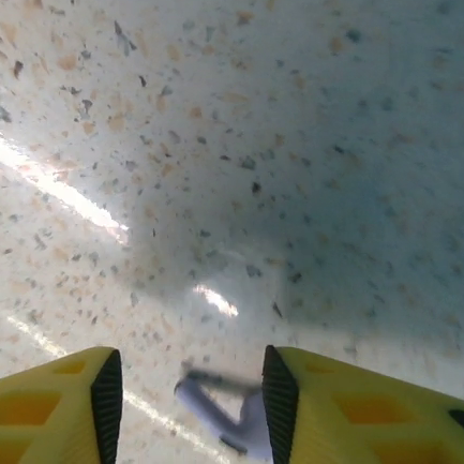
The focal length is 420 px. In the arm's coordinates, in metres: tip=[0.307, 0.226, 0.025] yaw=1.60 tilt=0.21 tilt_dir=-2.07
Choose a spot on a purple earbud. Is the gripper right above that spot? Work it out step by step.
Purple earbud: pixel (253, 429)
Going straight down, the gripper lands at: (203, 321)
Gap right in the picture ≈ 0.015 m
Gap up in the picture ≈ -0.031 m
Picture right, in the arm's axes = (cos(yaw), sin(yaw)) = (cos(1.60), sin(1.60)) = (-0.029, 1.000)
Picture up, in the arm's axes = (-sin(yaw), cos(yaw)) = (-1.000, -0.029)
Move = gap right × picture right + gap up × picture up = 0.015 × (-0.029, 1.000) + (-0.031) × (-1.000, -0.029) = (0.031, 0.016) m
New position = tip + move = (0.307, 0.226) + (0.031, 0.016) = (0.338, 0.242) m
Distance to move = √(0.031² + 0.016²) = 0.035 m
Lined up (within 0.02 m)? 0.035 ≥ 0.02, so no
